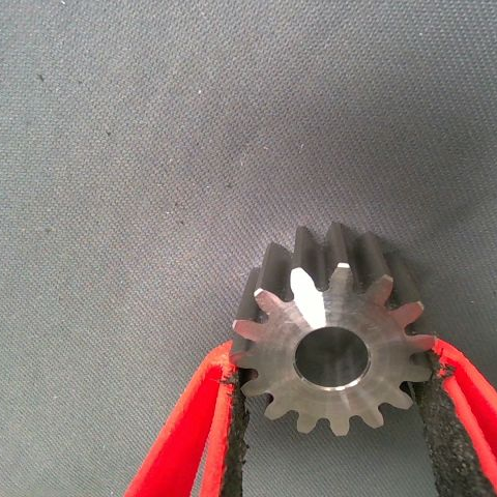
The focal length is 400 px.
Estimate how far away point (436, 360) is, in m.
0.08
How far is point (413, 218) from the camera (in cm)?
9.3
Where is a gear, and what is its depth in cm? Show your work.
Pixel: (330, 352)
Endpoints: (328, 419), (340, 225)
Apparent span = sqrt((340 - 328)^2 + (419 - 225)^2) = 194 px
Actual span ≈ 4.2 cm
Depth = focal length * actual span / apparent span = 400 * 4.2 / 194 = 8.7 cm
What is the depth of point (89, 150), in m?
0.09
